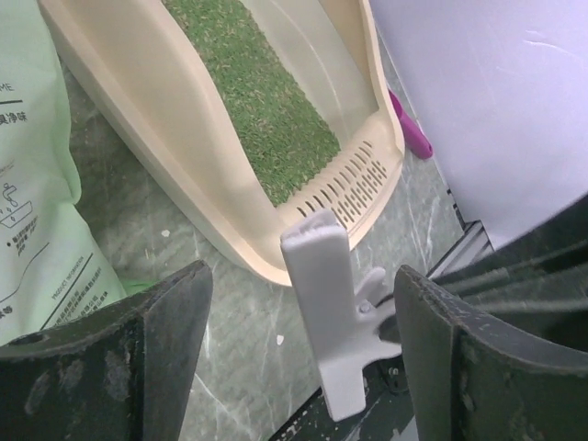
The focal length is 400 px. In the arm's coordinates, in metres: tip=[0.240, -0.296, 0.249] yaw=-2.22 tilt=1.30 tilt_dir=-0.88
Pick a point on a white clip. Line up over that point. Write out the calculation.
White clip: at (343, 314)
Spot straight below the gripper: (302, 269)
Error right in the image ≈ 0.011 m
Error up in the image ≈ -0.017 m
Image right, in the arm's axes = (cos(yaw), sin(yaw)) = (cos(-2.22), sin(-2.22)) = (-0.605, -0.797)
Image up, in the arm's axes = (-sin(yaw), cos(yaw)) = (0.797, -0.605)
Move = error right * image right + error up * image up = 0.011 * (-0.605, -0.797) + (-0.017) * (0.797, -0.605) = (-0.020, 0.002) m
New position = tip + move = (0.240, -0.296) + (-0.020, 0.002) = (0.220, -0.294) m
Length of the move = sqrt((-0.020)^2 + 0.002^2) = 0.02010 m
Lined up to begin with (within 0.02 m)? 0.02010 >= 0.02, so no
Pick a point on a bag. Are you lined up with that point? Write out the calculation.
Bag: at (23, 276)
Spot straight below the gripper: (302, 269)
Error right in the image ≈ -0.076 m
Error up in the image ≈ 0.004 m
Image right, in the arm's axes = (cos(yaw), sin(yaw)) = (cos(-2.22), sin(-2.22)) = (-0.605, -0.797)
Image up, in the arm's axes = (-sin(yaw), cos(yaw)) = (0.797, -0.605)
Move = error right * image right + error up * image up = -0.076 * (-0.605, -0.797) + 0.004 * (0.797, -0.605) = (0.049, 0.058) m
New position = tip + move = (0.240, -0.296) + (0.049, 0.058) = (0.289, -0.238) m
Length of the move = sqrt(0.049^2 + 0.058^2) = 0.076 m
Lined up (within 0.02 m)? 0.076 >= 0.02, so no
